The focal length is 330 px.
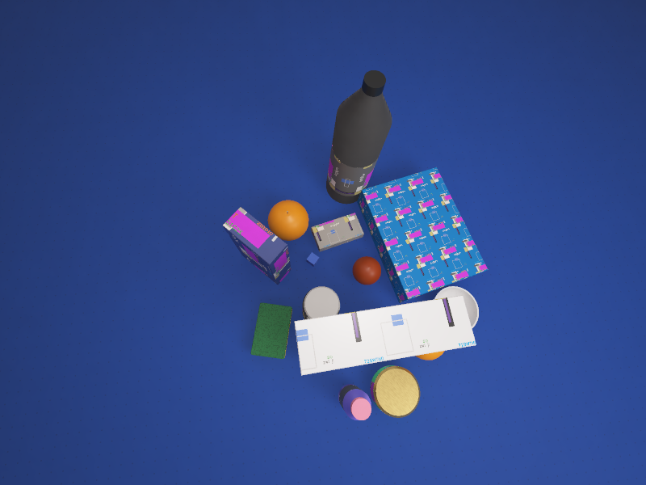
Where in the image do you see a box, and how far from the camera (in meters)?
(383, 334), 0.349 meters

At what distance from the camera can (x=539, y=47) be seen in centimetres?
89.7

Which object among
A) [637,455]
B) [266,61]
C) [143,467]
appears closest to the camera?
[143,467]

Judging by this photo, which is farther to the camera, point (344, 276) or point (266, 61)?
point (266, 61)

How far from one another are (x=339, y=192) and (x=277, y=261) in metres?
0.234

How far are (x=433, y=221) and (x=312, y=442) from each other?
469 millimetres

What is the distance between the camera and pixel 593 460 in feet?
1.979

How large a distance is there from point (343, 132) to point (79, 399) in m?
0.646

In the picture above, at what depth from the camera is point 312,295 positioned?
0.547 meters

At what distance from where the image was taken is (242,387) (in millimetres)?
603

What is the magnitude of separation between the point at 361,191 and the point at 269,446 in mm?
503

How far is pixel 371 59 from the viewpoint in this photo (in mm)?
849

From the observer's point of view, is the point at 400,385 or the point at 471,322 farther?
the point at 471,322

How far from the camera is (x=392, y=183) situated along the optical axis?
678 mm

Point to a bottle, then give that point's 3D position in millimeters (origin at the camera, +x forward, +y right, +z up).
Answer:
[354, 402], at (496, 48, -240)

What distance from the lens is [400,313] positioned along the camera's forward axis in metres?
0.356

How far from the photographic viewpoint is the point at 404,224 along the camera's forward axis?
65.2 cm

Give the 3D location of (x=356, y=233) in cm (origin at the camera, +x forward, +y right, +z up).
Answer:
(68.2, 6.9, 1.9)

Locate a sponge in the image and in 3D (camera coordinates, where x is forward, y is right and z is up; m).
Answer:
(271, 331), at (0.611, -0.095, -0.164)

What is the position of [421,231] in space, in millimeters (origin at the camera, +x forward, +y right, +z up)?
(650, 195, 22)
